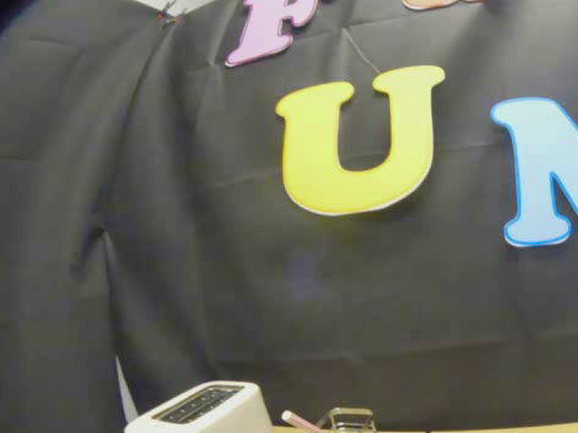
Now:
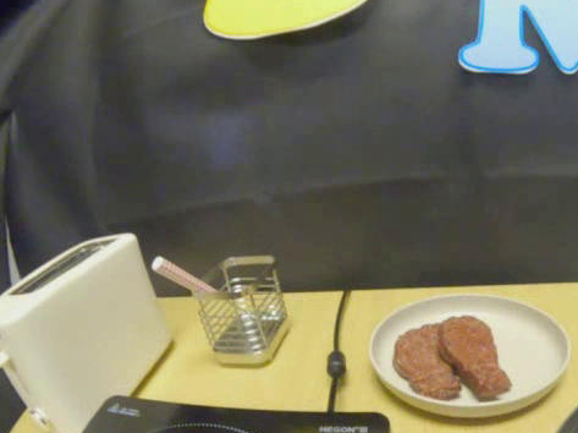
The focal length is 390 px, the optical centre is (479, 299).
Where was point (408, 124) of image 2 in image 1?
[470, 296]
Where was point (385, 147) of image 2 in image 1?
[453, 315]
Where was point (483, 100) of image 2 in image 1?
[528, 270]
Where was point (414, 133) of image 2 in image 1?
[476, 304]
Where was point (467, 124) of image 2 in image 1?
[517, 293]
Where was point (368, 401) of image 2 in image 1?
out of view
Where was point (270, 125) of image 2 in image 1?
[358, 295]
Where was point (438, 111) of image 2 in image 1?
[493, 284]
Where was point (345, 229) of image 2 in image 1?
[425, 380]
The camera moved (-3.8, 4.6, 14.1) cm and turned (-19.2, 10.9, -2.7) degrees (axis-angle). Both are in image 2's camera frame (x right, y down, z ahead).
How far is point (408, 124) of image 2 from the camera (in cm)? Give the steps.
Same point in image 1: (470, 296)
Lens distortion: too large to triangulate
Estimated depth ~ 50.1 cm
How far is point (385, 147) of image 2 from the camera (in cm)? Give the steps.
Same point in image 1: (453, 315)
Lens distortion: too large to triangulate
Estimated depth ~ 51.1 cm
